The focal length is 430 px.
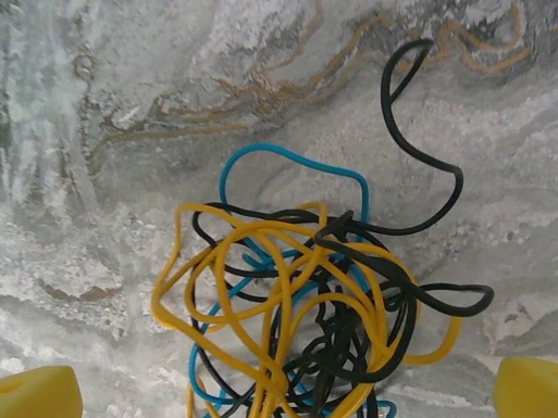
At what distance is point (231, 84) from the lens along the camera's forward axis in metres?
0.142

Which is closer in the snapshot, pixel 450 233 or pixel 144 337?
pixel 450 233

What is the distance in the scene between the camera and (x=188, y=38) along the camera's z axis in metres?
0.147

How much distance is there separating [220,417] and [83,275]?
74 millimetres

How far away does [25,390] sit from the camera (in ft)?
0.253

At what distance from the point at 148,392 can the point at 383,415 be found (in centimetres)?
8.4

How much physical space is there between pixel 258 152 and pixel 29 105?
0.326ft

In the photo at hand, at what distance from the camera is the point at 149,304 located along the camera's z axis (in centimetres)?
15.3

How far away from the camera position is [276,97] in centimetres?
13.7

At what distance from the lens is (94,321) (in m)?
0.160

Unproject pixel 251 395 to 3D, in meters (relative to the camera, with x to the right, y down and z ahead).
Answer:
(-0.009, 0.059, 0.133)

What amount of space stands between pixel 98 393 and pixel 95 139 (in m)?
0.097

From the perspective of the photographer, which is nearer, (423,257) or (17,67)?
(423,257)

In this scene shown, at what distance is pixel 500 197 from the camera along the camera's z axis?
117 millimetres

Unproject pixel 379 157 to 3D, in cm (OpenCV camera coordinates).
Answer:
(3.0, -1.5, 12.7)

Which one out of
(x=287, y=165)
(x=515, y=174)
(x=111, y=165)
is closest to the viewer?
(x=515, y=174)

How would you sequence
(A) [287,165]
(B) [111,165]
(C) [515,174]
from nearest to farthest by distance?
(C) [515,174] < (A) [287,165] < (B) [111,165]

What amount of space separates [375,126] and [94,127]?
0.339 feet

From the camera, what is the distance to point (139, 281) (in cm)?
15.4

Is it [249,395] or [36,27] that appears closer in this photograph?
[249,395]

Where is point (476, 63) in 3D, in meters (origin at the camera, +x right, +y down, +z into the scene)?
(0.055, -0.041, 0.119)

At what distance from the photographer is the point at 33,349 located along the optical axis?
17.0 centimetres
